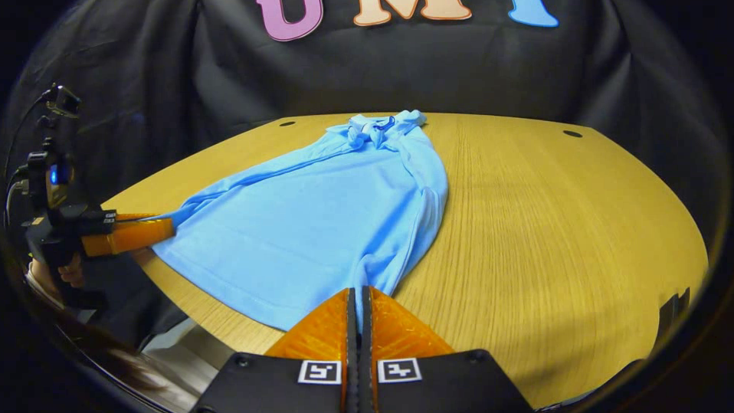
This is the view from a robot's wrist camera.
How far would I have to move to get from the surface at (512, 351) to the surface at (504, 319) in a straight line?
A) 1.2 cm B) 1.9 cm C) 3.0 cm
C
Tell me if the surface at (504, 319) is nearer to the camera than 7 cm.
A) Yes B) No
B
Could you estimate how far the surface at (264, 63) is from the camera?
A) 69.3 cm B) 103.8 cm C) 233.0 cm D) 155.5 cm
A
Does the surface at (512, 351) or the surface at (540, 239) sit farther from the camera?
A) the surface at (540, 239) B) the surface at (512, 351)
A
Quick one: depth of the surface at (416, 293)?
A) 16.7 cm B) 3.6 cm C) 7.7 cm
A
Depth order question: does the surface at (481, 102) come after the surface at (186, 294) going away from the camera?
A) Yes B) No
A
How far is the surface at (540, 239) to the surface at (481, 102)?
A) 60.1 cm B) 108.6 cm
A
